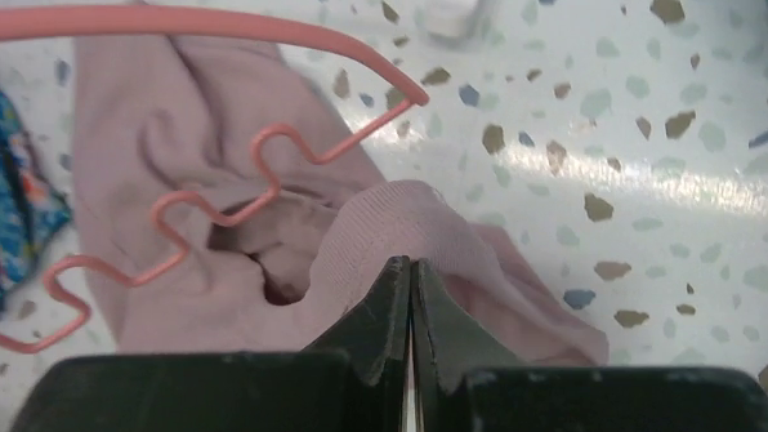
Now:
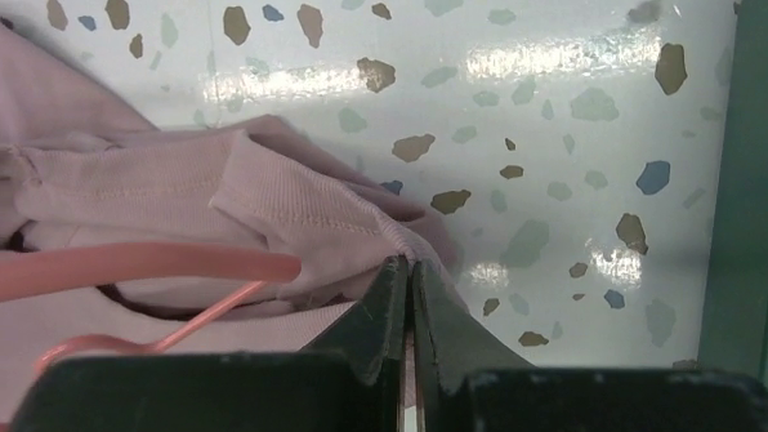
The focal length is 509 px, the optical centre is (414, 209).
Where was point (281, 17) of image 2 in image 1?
[533, 145]
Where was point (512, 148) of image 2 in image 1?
[690, 292]
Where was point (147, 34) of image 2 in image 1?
[415, 123]
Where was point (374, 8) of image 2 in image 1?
[609, 161]
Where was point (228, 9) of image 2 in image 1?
[490, 126]
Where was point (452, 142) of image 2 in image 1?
[645, 275]
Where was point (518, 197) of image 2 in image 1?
[686, 330]
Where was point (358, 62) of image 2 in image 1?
[586, 196]
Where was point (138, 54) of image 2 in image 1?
[402, 136]
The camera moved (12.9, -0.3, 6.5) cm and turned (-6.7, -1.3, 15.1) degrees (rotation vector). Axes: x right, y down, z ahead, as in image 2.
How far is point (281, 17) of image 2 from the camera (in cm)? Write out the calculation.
In image 1: (533, 145)
Lens distortion: small
With the camera's turn undone = (533, 145) rotated by (6.7, 1.3, -15.1) degrees = (519, 52)
Disparity in x = 519 - 281 = 238 px
Pixels from centre = 519 - 414 = 105 px
Depth = (focal length · move right - pixels from centre · move ahead) / disparity = (509 · 12.9 - 105 · 6.5) / 238 = (6566.1 - 682.5) / 238 = 5883.6 / 238 = 24.7 cm
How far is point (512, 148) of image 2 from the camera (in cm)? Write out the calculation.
In image 1: (690, 292)
Lens distortion: small
With the camera's turn undone = (690, 292) rotated by (6.7, 1.3, -15.1) degrees = (708, 157)
Disparity in x = 708 - 512 = 196 px
Pixels from centre = 708 - 414 = 294 px
Depth = (focal length · move right - pixels from centre · move ahead) / disparity = (509 · 12.9 - 294 · 6.5) / 196 = (6566.1 - 1911) / 196 = 4655.1 / 196 = 23.8 cm
